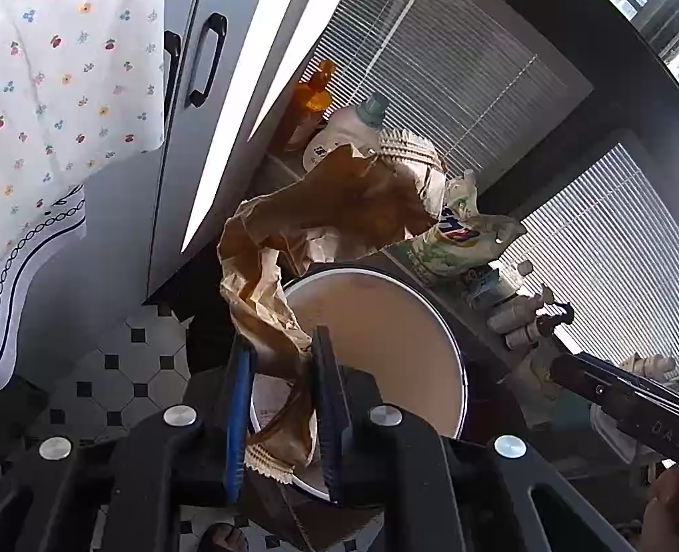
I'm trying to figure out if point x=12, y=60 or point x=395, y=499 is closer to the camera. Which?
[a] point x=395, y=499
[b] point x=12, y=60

a

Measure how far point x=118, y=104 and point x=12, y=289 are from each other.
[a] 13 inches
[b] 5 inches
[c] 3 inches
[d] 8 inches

d

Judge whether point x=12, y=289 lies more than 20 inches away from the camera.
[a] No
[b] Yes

a

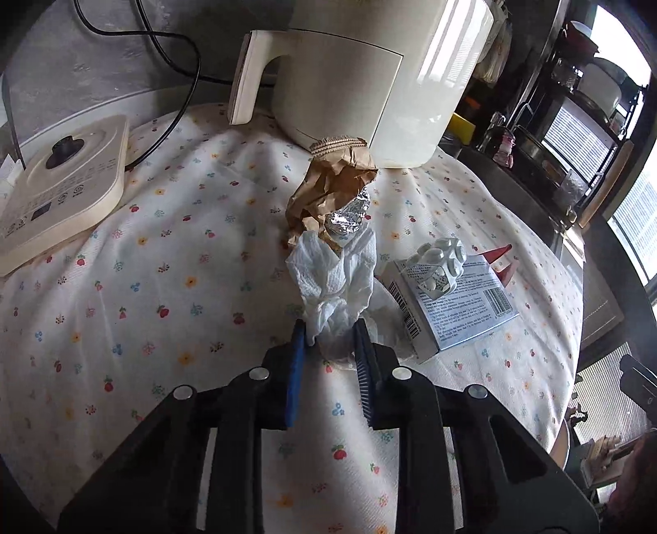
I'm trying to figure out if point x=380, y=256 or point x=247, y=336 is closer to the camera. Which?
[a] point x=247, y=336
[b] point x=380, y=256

a

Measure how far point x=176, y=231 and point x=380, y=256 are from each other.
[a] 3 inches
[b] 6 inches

b

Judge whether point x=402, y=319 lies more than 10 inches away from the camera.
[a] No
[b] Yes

a

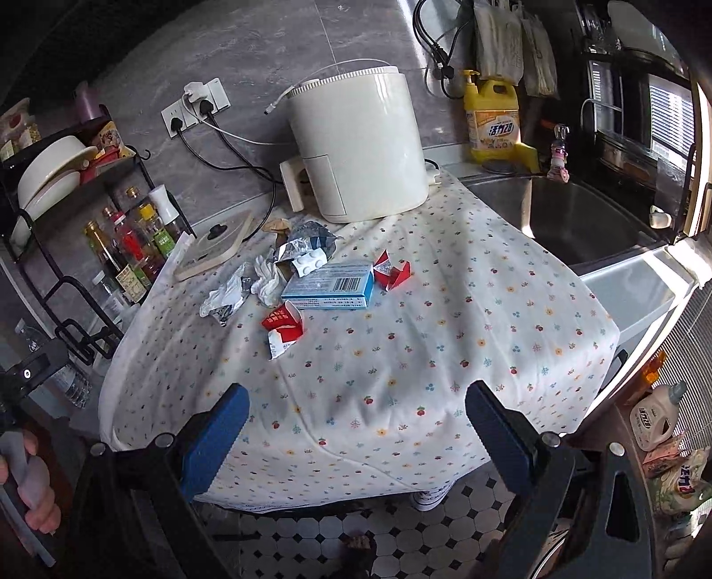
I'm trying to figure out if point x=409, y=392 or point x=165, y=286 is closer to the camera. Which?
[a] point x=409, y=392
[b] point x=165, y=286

a

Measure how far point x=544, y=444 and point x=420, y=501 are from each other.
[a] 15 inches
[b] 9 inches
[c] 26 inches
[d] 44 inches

a

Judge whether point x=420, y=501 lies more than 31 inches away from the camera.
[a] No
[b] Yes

a

